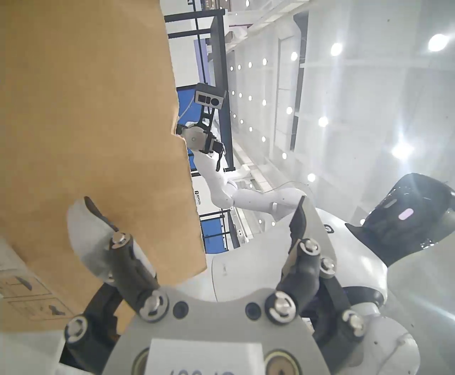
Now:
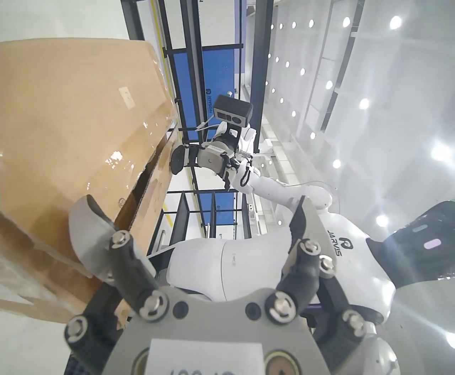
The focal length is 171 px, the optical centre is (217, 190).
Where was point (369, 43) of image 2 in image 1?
[316, 71]
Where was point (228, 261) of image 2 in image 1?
[219, 274]
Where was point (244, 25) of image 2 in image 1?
[207, 68]
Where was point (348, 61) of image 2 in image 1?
[301, 88]
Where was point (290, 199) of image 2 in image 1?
[270, 203]
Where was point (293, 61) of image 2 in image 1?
[254, 95]
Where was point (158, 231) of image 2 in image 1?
hidden
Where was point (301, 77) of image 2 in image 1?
[264, 107]
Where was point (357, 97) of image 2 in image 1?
[316, 117]
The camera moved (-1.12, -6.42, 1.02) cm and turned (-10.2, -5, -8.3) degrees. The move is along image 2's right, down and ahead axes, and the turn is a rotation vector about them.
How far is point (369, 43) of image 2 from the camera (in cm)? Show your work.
In image 1: (316, 71)
Lens distortion: too large to triangulate
Depth by eye ≈ 329.1 cm
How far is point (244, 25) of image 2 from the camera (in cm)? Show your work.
In image 1: (207, 68)
Lens distortion: too large to triangulate
Depth by eye ≈ 217.4 cm
